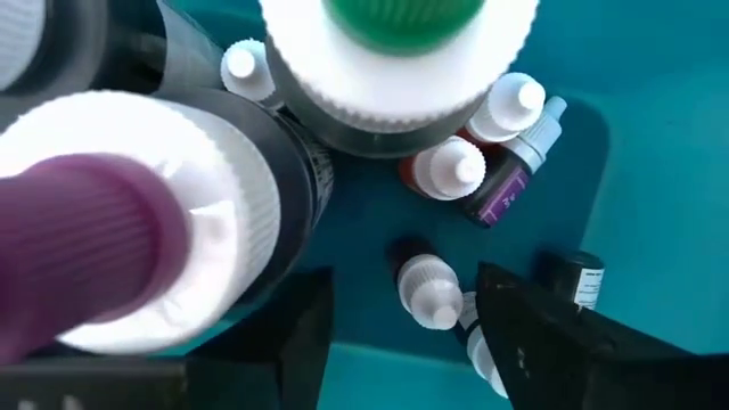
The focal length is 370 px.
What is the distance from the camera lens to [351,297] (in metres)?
0.130

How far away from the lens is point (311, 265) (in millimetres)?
127

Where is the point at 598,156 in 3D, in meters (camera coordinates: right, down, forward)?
(0.077, -0.018, 0.123)

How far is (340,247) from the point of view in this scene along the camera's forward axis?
0.126 meters

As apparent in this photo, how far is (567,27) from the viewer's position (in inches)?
4.50

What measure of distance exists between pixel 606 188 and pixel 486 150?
0.051 metres

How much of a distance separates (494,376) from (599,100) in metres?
0.093

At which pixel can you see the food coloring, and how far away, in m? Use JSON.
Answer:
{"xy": [439, 171], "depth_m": 0.088}

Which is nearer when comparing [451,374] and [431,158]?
[431,158]

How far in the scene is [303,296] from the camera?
0.269 feet

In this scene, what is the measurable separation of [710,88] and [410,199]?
0.104 metres

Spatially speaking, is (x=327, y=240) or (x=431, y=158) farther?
(x=327, y=240)

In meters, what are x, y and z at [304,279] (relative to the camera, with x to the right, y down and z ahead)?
(-0.016, 0.018, 0.093)

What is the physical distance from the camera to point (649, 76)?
11.8 cm

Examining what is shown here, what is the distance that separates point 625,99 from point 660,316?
8.0cm

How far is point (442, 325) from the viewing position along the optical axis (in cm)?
9.6

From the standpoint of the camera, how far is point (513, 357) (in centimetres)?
8.2

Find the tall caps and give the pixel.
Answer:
(149,228)

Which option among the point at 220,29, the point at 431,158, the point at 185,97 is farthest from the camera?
the point at 220,29
